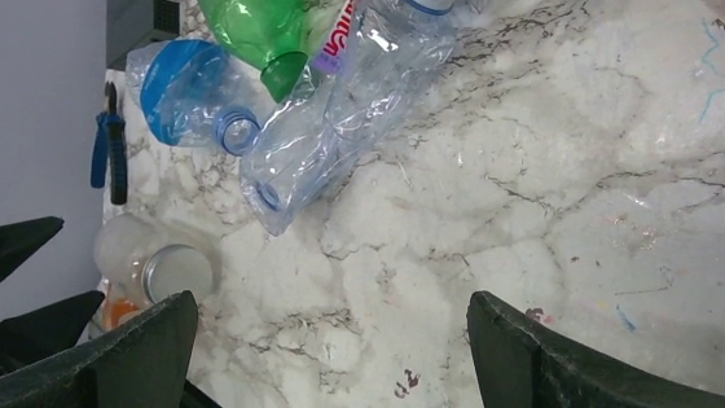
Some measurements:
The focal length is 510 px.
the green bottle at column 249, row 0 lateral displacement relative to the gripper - left: 5 cm
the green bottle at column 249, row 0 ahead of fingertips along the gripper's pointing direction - 22 cm
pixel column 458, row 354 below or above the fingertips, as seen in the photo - below
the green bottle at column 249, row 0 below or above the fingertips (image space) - above
